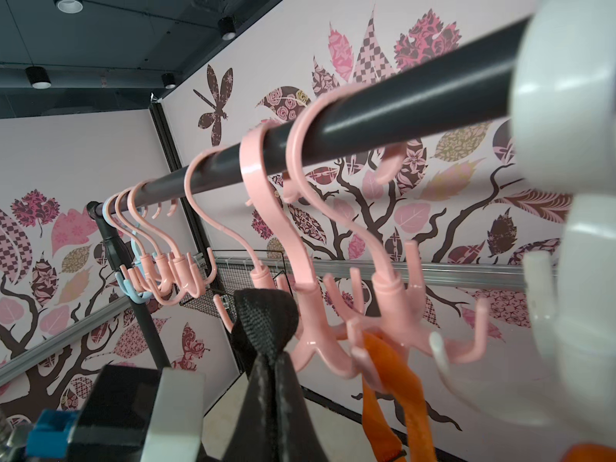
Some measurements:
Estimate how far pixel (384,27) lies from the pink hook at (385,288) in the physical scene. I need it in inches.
18.2 inches
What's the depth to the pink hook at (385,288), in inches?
4.7 inches
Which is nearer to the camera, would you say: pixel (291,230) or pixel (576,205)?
pixel (576,205)
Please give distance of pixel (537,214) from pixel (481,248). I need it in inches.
3.4 inches
